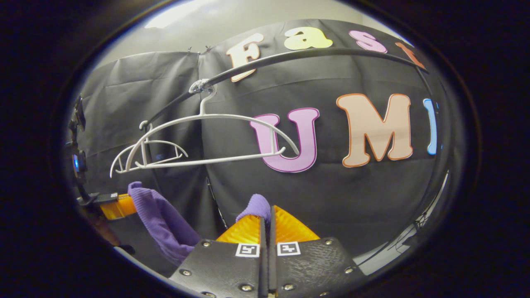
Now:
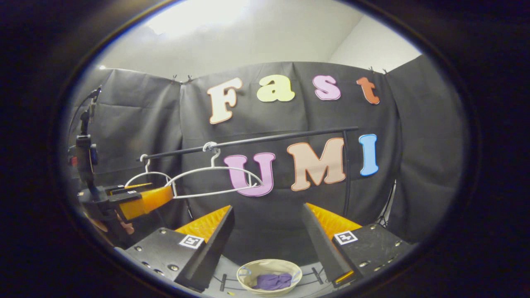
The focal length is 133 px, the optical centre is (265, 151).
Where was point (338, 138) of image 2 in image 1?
[401, 94]
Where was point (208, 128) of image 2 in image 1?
[230, 88]
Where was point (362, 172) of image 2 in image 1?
[428, 149]
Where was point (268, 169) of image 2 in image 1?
[309, 133]
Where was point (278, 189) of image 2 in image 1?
[323, 164]
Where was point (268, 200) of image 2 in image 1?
[308, 179]
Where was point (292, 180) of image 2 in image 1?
[344, 150]
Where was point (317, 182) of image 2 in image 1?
[379, 156]
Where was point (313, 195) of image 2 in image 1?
[372, 176]
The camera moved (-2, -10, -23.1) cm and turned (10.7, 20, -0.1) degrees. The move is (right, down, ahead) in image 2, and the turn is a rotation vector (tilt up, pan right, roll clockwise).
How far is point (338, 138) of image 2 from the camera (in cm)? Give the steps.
In image 1: (401, 94)
Lens distortion: too large to triangulate
Depth by eye ≈ 68.9 cm
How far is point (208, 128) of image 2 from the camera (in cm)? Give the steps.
In image 1: (230, 88)
Lens distortion: too large to triangulate
Depth by eye ≈ 80.7 cm
